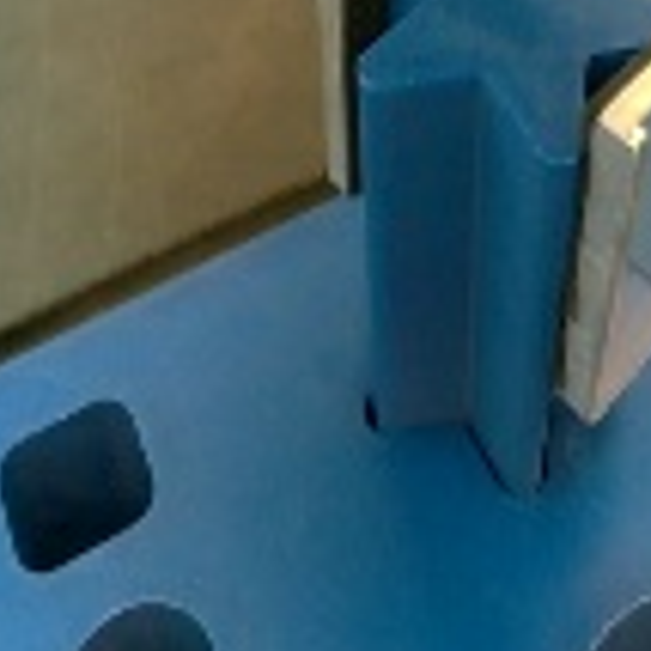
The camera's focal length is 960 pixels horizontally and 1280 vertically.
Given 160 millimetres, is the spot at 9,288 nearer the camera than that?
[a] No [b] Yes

[a]

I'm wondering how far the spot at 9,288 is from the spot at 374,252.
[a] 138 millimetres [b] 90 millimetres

[a]

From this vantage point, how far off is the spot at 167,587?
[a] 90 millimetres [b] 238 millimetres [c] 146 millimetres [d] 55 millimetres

[c]

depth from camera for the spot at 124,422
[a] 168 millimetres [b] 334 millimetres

[a]

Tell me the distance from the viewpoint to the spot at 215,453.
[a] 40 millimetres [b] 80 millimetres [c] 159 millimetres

[c]

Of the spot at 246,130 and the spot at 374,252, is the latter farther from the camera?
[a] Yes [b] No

[b]

